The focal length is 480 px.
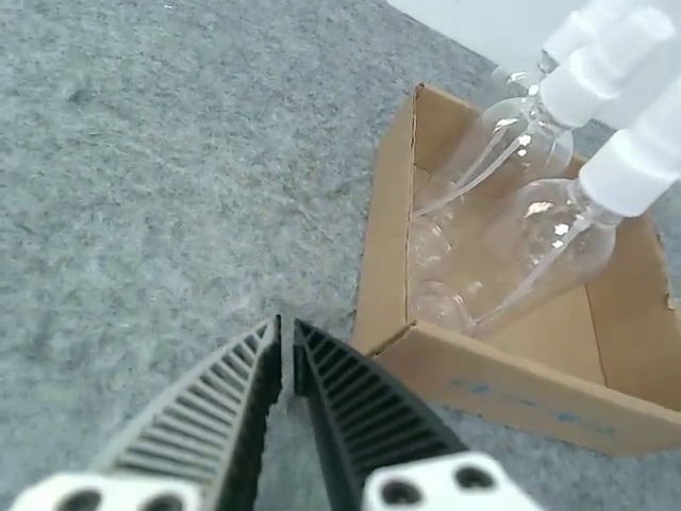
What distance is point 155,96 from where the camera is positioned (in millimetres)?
213

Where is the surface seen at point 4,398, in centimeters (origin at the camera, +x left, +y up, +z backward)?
(10.2, -4.2, -14.5)

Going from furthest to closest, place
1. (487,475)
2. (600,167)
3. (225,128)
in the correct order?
(225,128)
(600,167)
(487,475)

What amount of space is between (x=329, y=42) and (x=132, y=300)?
0.582ft

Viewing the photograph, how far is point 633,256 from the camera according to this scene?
255 millimetres

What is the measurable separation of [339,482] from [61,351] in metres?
0.115

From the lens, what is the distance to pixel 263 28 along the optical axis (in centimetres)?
25.4

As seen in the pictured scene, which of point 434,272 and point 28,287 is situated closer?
point 28,287

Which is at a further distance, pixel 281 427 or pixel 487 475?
pixel 281 427

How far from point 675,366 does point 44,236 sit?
26.1cm

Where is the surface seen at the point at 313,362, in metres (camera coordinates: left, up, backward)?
(0.006, -0.025, -0.117)

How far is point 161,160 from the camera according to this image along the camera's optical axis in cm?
19.9

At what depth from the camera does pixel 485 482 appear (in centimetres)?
7.5

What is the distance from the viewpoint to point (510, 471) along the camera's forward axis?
0.619ft

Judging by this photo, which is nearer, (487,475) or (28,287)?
(487,475)

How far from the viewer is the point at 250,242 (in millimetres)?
195

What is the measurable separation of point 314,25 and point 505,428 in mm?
227

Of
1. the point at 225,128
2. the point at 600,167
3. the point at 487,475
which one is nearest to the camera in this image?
the point at 487,475

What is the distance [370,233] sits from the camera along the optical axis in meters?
0.215

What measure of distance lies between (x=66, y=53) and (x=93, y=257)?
3.91 inches

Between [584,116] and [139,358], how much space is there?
0.179 metres

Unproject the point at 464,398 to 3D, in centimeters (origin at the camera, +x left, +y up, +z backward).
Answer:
(-4.8, -5.3, -18.7)

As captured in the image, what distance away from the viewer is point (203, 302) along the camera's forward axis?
0.178 meters
